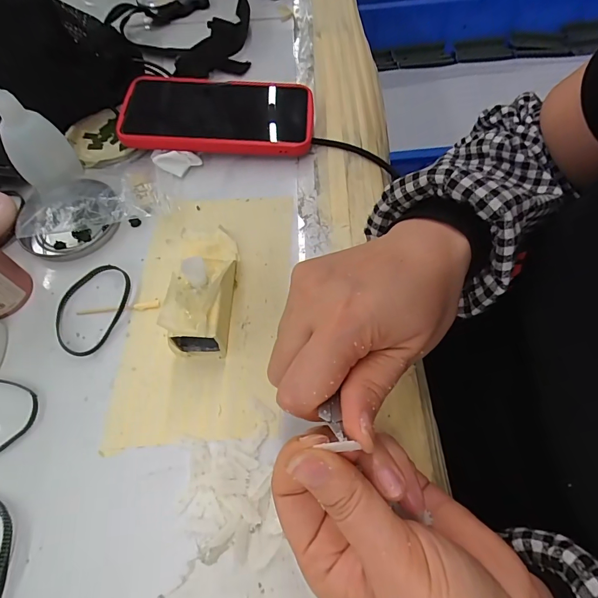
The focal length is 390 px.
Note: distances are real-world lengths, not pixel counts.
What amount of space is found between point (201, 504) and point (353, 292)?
14.8 centimetres

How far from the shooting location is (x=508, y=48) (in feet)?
2.248

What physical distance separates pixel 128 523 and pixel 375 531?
148mm

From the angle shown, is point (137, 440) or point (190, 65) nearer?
point (137, 440)

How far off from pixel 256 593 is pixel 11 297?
9.80 inches

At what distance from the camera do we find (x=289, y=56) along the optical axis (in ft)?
1.463

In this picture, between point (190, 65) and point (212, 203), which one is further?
point (190, 65)

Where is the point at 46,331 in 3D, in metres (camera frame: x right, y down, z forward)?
(-0.178, 0.023, 0.277)

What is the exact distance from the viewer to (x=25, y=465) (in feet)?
0.760

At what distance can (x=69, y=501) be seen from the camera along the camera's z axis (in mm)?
223

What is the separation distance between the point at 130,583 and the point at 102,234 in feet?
0.780

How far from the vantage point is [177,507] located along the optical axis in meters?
0.218

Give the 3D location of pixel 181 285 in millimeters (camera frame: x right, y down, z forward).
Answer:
(-76, -9, 253)

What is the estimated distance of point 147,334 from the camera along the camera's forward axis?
0.273m

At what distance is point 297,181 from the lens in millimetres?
340

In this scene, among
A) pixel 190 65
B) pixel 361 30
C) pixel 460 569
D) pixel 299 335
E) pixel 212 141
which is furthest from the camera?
pixel 361 30

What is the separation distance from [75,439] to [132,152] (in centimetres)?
24.4

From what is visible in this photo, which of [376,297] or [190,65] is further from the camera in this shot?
[190,65]

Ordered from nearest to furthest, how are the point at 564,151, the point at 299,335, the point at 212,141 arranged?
the point at 299,335 < the point at 564,151 < the point at 212,141

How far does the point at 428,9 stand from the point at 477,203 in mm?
674

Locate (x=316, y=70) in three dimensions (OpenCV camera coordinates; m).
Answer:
(0.018, -0.237, 0.408)

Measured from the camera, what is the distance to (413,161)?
0.503 meters

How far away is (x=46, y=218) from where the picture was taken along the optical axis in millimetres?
304
